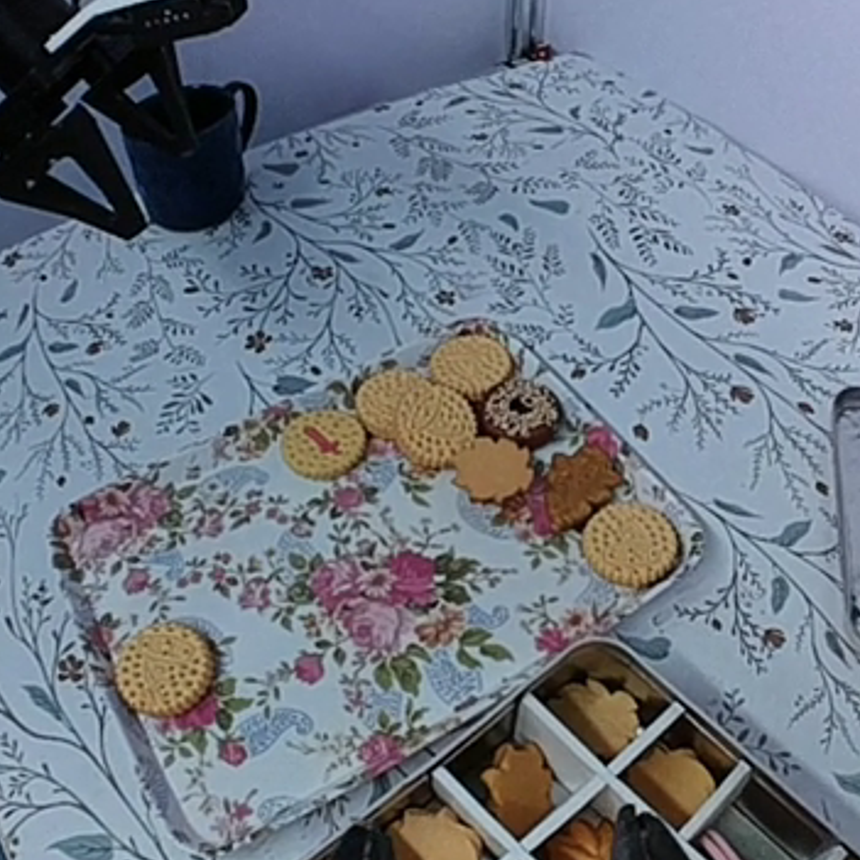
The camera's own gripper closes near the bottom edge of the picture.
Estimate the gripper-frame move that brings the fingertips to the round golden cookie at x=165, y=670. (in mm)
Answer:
left by 153 mm / down by 168 mm / forward by 215 mm
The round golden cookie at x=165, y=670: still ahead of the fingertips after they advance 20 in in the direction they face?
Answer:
no
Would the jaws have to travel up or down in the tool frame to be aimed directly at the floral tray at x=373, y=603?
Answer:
down
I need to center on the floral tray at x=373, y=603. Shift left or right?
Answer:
left
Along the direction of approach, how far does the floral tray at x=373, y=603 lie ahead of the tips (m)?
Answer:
around 0.261 m
